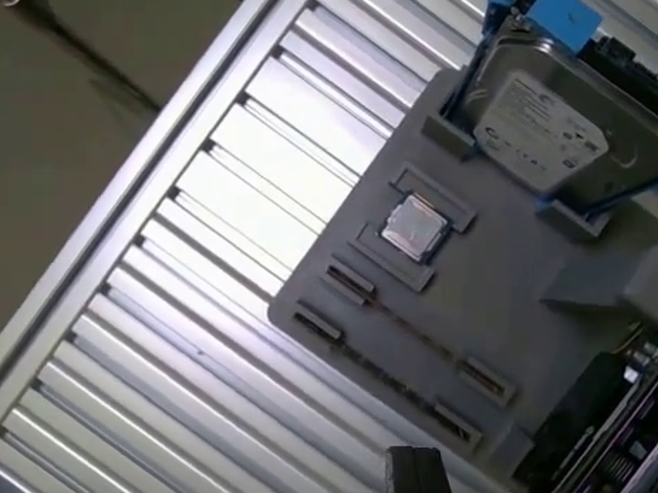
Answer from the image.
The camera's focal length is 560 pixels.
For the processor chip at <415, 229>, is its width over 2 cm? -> Yes.
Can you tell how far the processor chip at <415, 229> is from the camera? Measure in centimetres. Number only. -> 35.9
